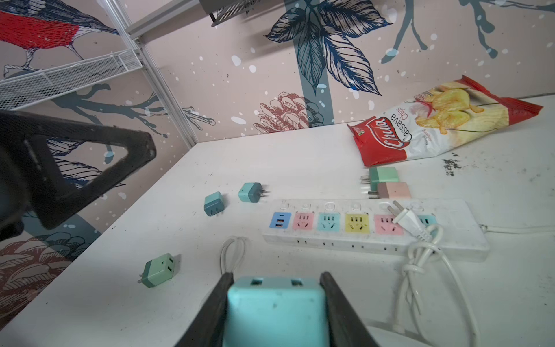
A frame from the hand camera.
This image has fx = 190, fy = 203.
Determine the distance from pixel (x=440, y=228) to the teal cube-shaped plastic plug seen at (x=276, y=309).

9.7 inches

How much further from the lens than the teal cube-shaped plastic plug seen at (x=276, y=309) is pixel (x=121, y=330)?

9.5 inches

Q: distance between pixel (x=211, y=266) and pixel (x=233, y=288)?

12.5 inches

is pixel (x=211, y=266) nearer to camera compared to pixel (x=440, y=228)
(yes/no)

No

